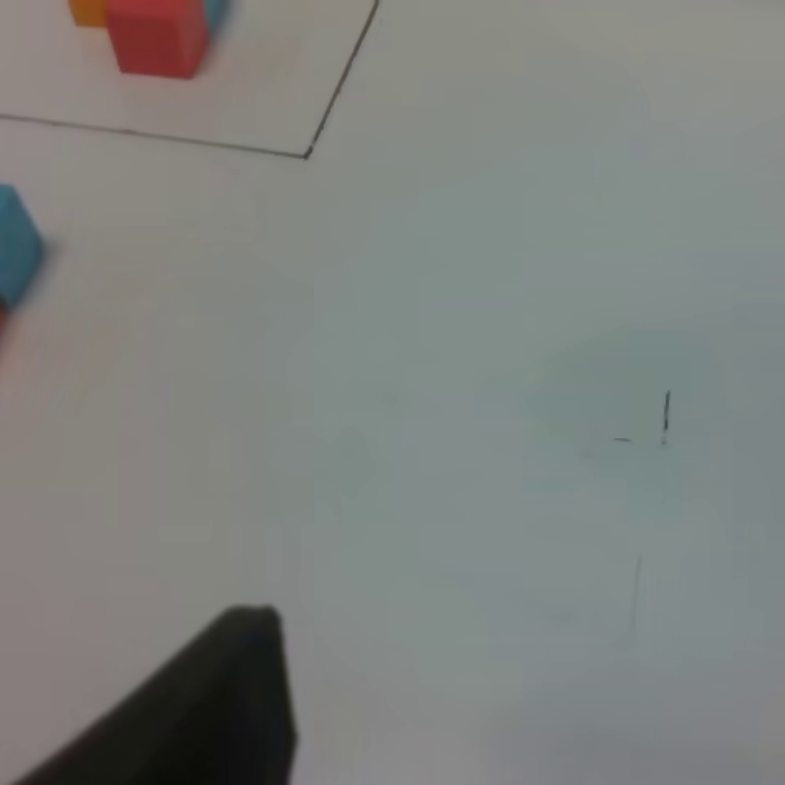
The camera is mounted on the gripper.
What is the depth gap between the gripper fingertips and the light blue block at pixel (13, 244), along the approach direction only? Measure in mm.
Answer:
335 mm along the approach axis.
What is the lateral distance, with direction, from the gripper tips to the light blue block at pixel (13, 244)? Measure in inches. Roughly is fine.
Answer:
My estimate is 8 in left.
